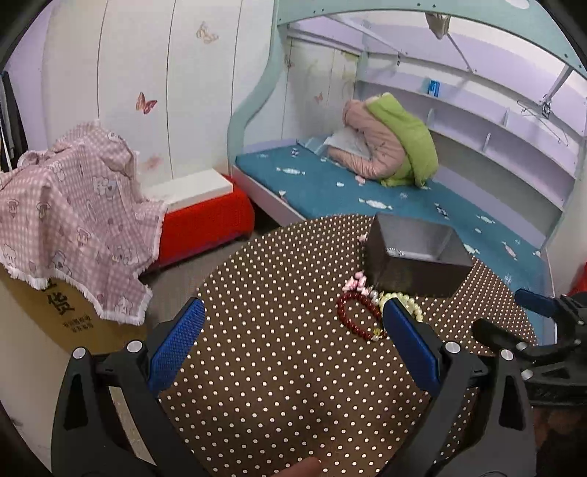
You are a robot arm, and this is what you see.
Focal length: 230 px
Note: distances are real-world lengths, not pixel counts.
Question: What is the Euclidean distance between the spot at pixel (244, 212) and the spot at pixel (225, 415)?
Answer: It comes to 45.9 in.

Question: So how far away from us is the spot at pixel (188, 222) in this picture?
Answer: 41.2 in or so.

Question: checking depth order, the spot at pixel (216, 195) or the spot at pixel (225, 415) nearer the camera?
Answer: The nearer one is the spot at pixel (225, 415).

Question: What margin of depth does the spot at pixel (244, 212) have over the spot at pixel (173, 206)?
Answer: That's about 10.4 in.

